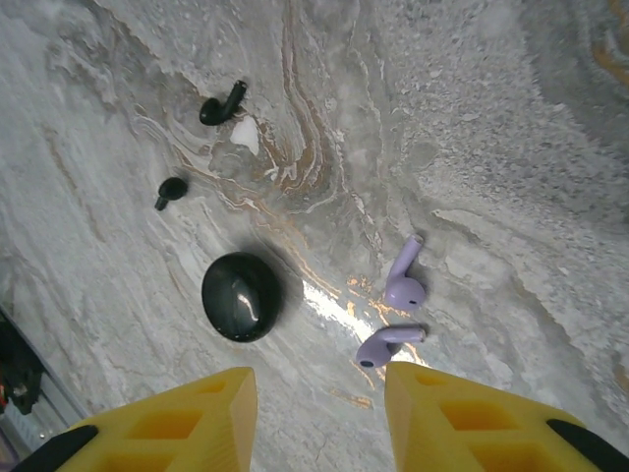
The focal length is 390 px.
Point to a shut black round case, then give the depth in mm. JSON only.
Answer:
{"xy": [241, 296], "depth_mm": 197}

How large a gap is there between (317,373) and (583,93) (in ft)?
0.548

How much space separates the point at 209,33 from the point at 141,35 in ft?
0.207

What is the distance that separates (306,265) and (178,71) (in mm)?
142

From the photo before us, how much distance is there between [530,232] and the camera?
14.3 centimetres

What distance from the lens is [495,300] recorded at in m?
0.152

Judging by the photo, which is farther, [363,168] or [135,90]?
[135,90]

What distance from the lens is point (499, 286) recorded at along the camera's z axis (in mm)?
151

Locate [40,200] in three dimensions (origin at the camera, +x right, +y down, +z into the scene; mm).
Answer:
(-247, -32, 341)

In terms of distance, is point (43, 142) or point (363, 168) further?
point (43, 142)

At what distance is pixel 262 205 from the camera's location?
0.684 ft

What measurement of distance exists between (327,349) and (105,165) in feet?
0.699

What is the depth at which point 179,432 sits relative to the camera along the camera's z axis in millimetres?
72

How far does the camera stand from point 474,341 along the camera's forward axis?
0.158 m

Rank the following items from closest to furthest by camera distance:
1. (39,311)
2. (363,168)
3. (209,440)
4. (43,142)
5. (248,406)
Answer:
(209,440), (248,406), (363,168), (43,142), (39,311)

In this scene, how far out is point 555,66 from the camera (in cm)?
13.3

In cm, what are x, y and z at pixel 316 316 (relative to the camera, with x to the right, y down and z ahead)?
(0.0, 4.2, 19.8)

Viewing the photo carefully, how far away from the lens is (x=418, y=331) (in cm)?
16.6
